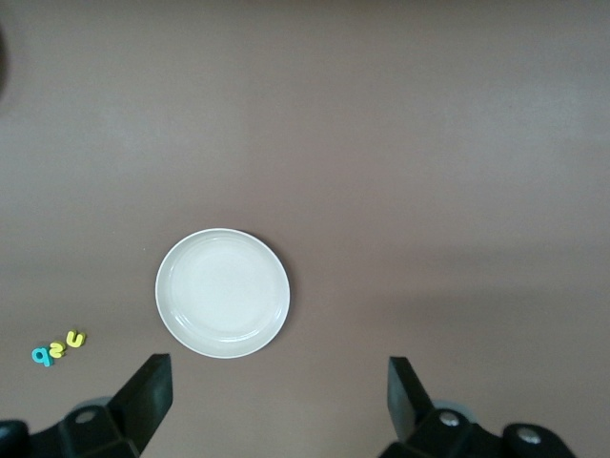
> In three-dimensional space, how far apart are the point at <31, 121> and the point at <311, 95>?
40.9 cm.
> I'd like the distance from the camera to the point at <156, 314>.
57.5 cm.
> I want the one farther from the camera, the point at <587, 41> or the point at <126, 388>.
The point at <587, 41>.
> What's the distance from my viewpoint to the point at <43, 329>?
58.1 cm.
> Tell me if the point at <44, 167> is nearer to the camera than 120 cm.
Yes.
